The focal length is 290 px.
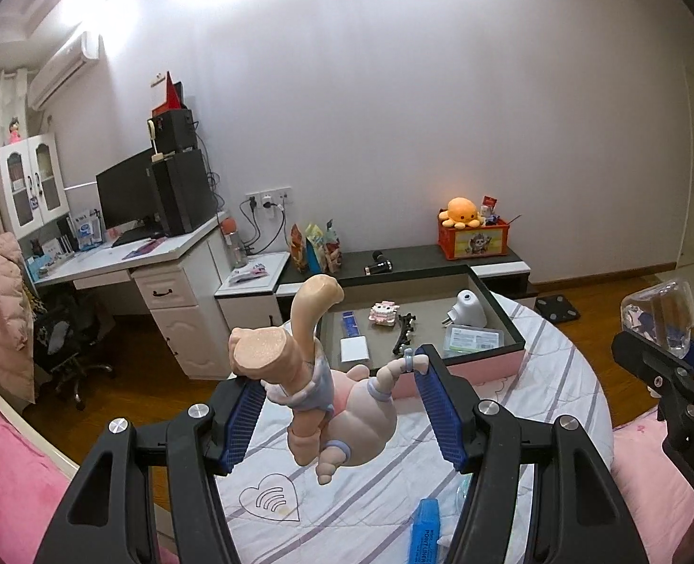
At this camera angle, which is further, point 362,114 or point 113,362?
point 113,362

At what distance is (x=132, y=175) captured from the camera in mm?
1186

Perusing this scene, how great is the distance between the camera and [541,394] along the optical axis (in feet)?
1.00

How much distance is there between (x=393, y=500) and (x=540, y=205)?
5.562 feet

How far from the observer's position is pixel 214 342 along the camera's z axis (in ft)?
4.04

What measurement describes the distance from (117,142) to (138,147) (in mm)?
208

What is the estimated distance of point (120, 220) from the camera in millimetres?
1304

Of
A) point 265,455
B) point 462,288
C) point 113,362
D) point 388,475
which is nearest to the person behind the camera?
point 388,475

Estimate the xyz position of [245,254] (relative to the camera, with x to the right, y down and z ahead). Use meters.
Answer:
(-0.548, -0.148, 1.521)

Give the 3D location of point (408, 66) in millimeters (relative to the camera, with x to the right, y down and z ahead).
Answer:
(298, -1012, 1085)

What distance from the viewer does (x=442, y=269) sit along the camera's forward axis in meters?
0.53

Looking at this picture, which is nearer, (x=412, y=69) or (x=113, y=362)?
(x=412, y=69)

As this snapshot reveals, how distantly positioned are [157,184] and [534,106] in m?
1.92

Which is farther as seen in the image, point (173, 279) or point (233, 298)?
point (233, 298)

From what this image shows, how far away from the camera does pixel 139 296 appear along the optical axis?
179.6 centimetres

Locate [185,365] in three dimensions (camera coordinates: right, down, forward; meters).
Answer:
(-0.834, 0.439, 1.307)

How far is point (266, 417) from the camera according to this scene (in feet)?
1.14

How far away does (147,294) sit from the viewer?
1.09m

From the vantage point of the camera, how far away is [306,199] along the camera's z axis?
1.43m

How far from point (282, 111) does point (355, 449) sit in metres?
1.46

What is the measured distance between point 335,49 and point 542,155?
1216 millimetres

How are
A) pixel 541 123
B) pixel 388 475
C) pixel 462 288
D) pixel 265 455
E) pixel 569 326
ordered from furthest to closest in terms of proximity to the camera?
pixel 569 326
pixel 541 123
pixel 462 288
pixel 265 455
pixel 388 475

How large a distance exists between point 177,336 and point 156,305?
182 millimetres
